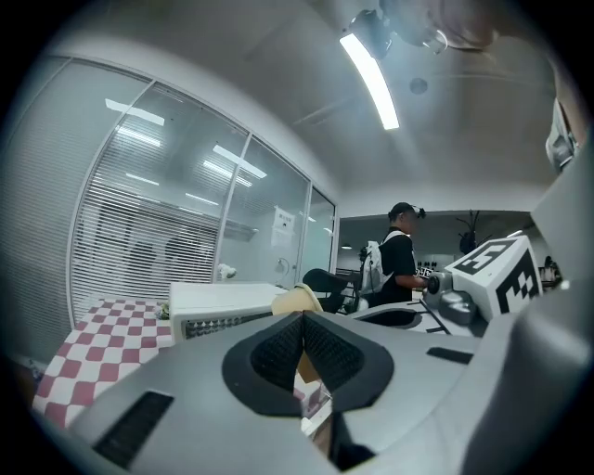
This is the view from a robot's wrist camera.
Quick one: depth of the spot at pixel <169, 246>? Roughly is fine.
Approximately 0.75m.
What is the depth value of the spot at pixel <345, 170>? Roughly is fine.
The camera is 2.67m from the spot at pixel <345, 170>.
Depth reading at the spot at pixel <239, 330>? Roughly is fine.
That's 0.08m.
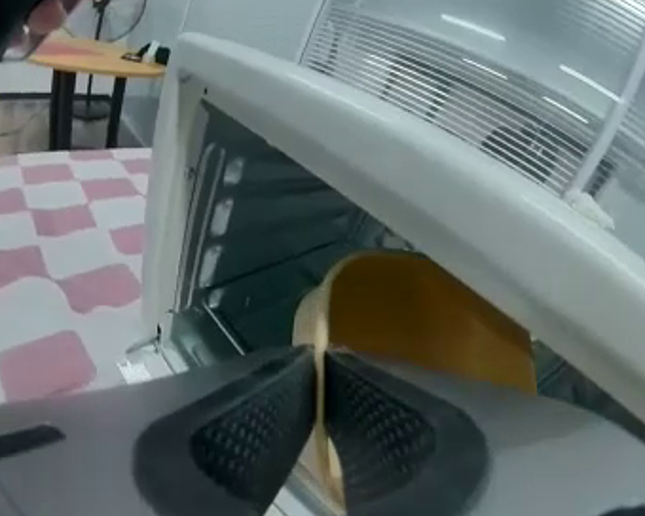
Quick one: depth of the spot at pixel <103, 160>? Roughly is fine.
Approximately 0.43m.
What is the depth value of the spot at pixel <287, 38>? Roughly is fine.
The camera is 0.99m from the spot at pixel <287, 38>.
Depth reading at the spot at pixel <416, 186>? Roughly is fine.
That's 0.07m.
